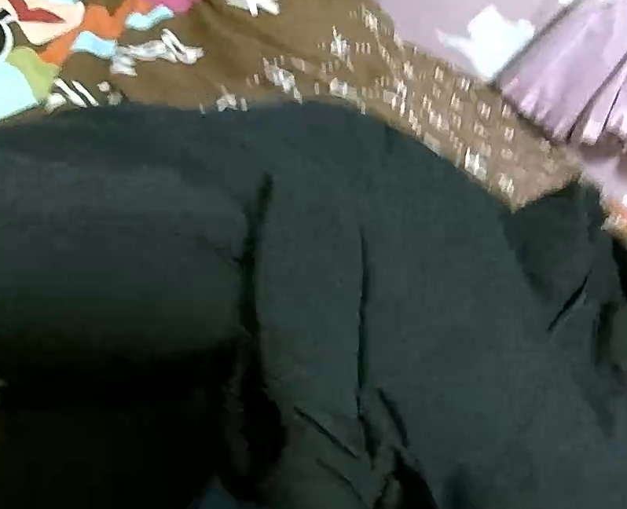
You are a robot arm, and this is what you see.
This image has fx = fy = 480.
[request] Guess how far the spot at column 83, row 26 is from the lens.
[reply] Approximately 46.3 cm.
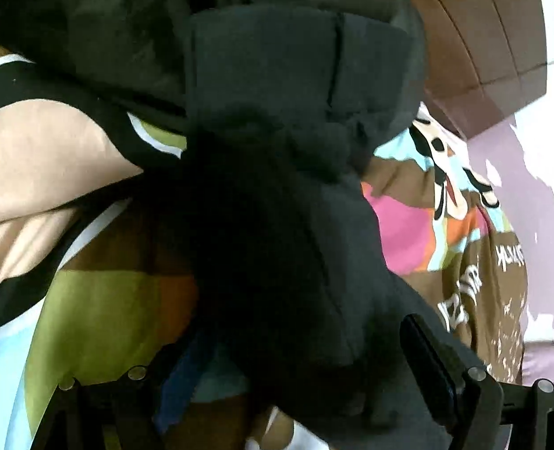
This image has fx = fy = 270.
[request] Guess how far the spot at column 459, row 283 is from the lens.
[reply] Approximately 34.0 cm.
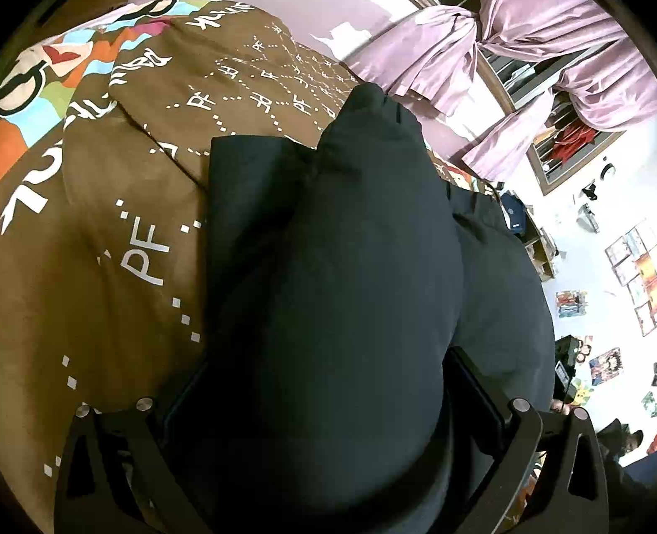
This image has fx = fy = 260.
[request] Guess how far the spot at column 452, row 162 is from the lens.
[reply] Approximately 116.3 cm.
